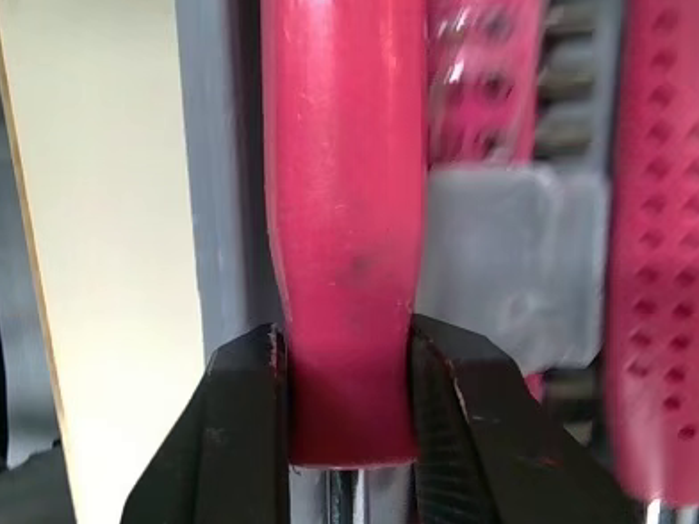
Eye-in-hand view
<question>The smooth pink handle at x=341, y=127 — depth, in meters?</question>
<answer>around 0.082 m</answer>
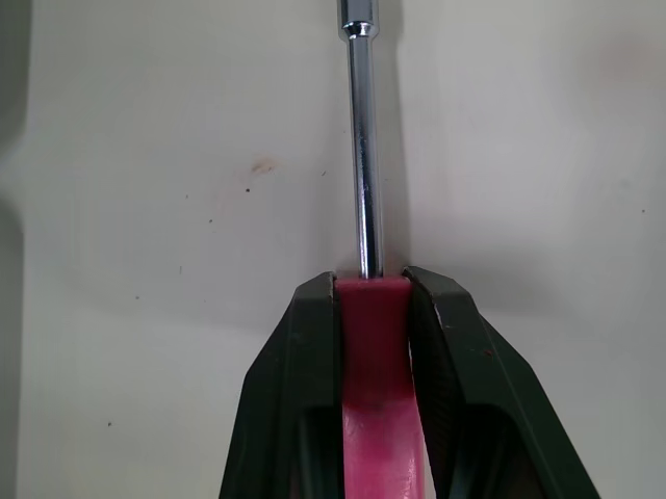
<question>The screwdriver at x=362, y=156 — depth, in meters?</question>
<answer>around 0.099 m</answer>
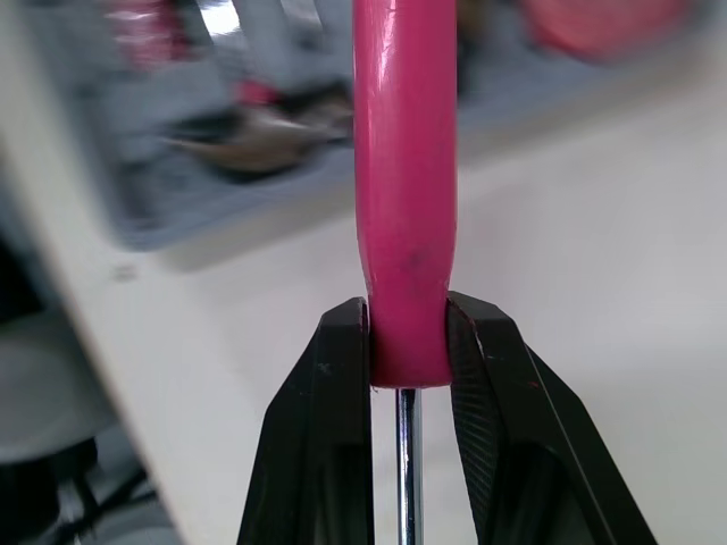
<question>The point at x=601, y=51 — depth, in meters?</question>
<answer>around 0.158 m</answer>
